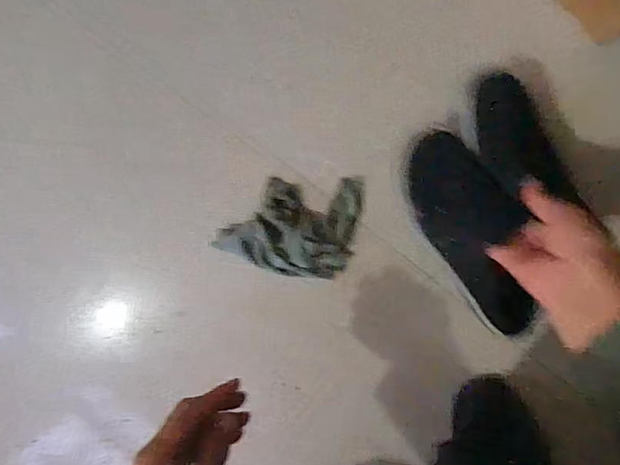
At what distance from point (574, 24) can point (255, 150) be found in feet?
1.409

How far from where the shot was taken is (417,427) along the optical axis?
1.906 feet

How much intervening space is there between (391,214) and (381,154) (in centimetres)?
8.4

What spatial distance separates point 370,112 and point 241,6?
0.219m

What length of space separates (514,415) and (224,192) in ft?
1.513

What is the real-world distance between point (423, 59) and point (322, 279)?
1.072 ft

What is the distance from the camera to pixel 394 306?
59.6cm

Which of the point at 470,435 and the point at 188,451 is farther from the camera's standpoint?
the point at 470,435

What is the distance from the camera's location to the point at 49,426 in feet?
1.058

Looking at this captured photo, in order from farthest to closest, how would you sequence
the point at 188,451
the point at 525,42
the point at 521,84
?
the point at 525,42, the point at 521,84, the point at 188,451

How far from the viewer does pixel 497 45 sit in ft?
1.858

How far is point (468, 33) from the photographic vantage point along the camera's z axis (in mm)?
571

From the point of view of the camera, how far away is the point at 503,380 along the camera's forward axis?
559mm

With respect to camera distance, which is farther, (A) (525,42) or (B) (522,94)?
(A) (525,42)

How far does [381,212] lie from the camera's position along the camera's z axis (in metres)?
0.586

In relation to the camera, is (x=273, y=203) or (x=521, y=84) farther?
(x=273, y=203)

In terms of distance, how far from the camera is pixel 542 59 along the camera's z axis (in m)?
0.565

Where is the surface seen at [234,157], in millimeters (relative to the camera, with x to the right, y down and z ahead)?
(-102, -102, 579)

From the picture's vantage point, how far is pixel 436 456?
57.0 centimetres

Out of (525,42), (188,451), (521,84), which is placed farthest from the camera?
(525,42)

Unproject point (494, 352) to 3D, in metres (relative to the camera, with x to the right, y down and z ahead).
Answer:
(0.237, 0.154, 0.566)

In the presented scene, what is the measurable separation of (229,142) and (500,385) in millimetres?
469

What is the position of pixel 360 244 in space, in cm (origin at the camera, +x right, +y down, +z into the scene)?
(6.7, 1.5, 58.2)
